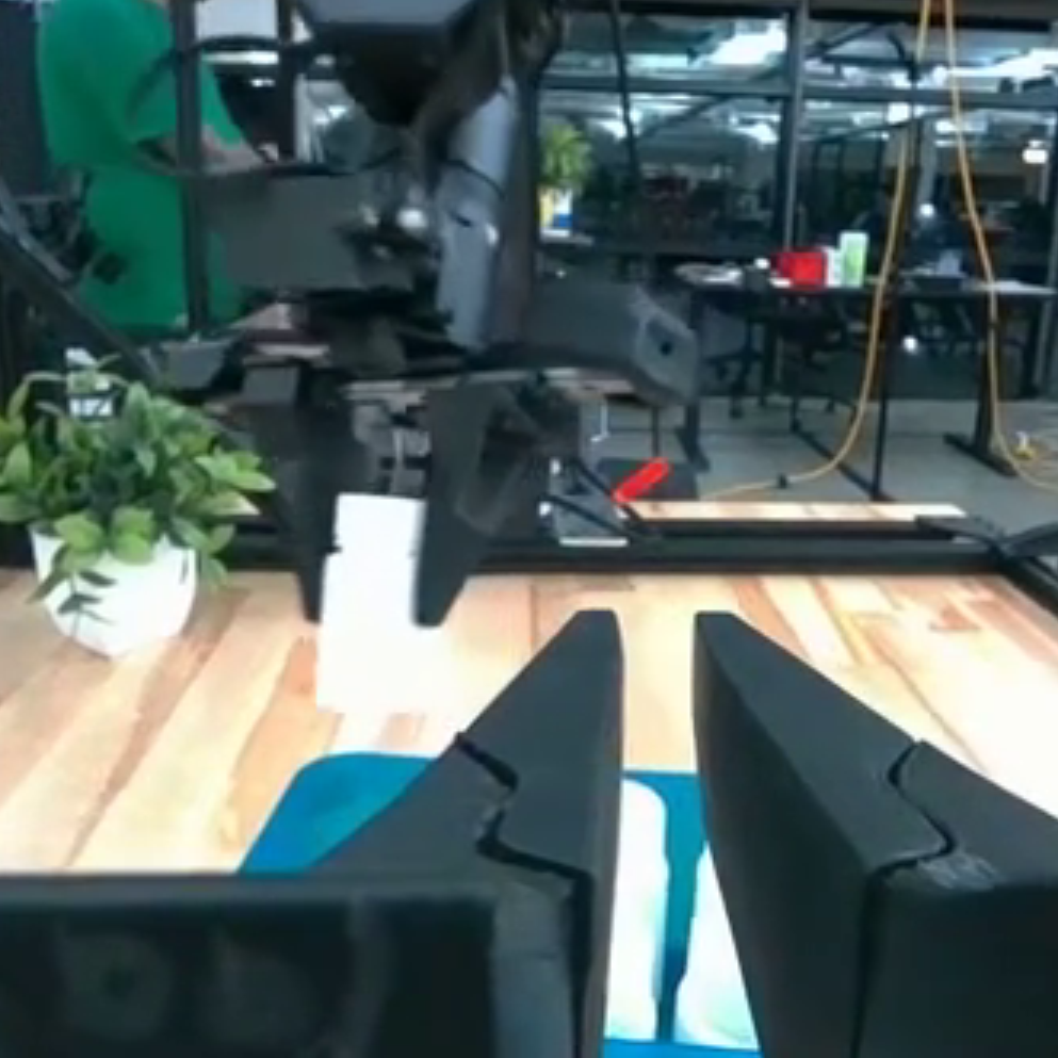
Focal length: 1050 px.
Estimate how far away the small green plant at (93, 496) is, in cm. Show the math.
True size ≈ 12.4 cm
Endpoints: (38, 596), (149, 395)
Apparent size = √((149 - 38)² + (596 - 395)²) = 230 px
Distance from the camera = focal length × true size / apparent size = 1050 × 12.4 / 230 = 56.6 cm
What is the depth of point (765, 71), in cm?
423.6
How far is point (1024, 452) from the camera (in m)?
4.067
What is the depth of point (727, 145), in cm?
430.9
